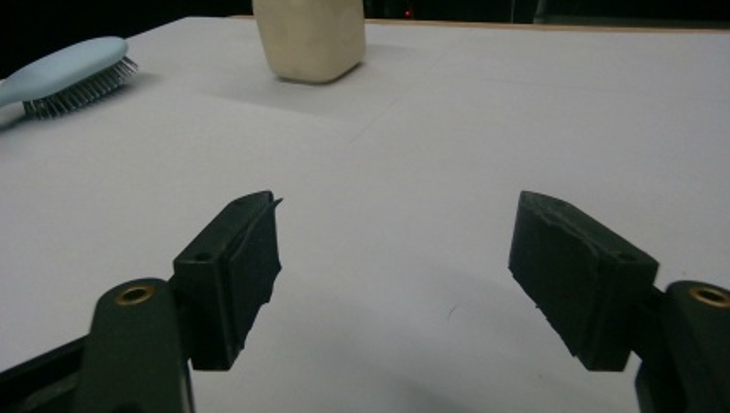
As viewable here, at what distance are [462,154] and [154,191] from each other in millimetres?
197

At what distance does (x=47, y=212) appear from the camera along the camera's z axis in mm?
232

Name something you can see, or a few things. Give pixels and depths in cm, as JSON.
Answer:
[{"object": "brush", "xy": [69, 73], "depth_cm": 34.5}, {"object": "cup", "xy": [312, 38], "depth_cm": 31.6}]

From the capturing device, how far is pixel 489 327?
142mm

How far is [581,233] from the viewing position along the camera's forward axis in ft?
0.25

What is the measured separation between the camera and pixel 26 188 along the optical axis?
0.26m

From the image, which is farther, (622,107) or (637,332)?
(622,107)

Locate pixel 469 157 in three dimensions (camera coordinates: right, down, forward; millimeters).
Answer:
(65, -30, 232)

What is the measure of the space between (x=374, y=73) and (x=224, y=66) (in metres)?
0.18

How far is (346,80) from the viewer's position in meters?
0.35

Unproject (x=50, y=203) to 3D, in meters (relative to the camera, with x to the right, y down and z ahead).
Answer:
(-0.201, -0.001, 0.238)

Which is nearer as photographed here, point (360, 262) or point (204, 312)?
point (204, 312)

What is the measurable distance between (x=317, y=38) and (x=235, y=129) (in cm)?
10.5

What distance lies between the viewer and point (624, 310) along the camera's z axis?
0.07m

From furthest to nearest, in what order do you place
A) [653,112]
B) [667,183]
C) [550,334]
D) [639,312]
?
[653,112] → [667,183] → [550,334] → [639,312]

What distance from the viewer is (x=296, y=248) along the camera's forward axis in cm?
18.5

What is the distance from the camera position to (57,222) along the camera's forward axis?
22.2cm

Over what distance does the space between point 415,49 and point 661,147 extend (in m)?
0.26
